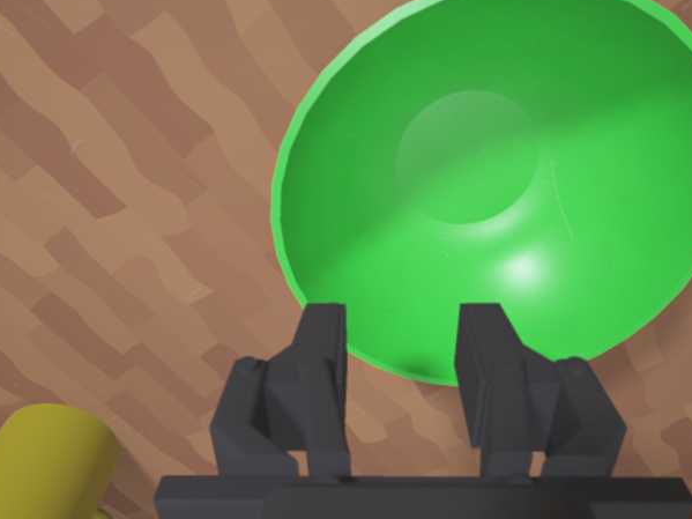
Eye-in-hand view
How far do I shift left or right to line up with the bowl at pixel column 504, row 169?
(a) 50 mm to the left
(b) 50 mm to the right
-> b
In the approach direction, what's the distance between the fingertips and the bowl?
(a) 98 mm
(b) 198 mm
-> a
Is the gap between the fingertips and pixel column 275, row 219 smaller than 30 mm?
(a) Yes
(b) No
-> b
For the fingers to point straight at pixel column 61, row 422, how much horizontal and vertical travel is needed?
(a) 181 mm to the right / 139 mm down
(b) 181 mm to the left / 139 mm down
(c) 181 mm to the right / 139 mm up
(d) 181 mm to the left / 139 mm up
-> b
